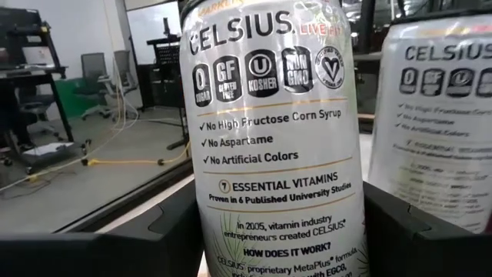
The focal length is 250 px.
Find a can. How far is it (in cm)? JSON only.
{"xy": [269, 84], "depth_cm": 6.0}
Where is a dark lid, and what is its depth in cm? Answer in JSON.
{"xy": [457, 12], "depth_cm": 9.5}
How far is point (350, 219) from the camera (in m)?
0.066
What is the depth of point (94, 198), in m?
1.818
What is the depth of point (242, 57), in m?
0.060
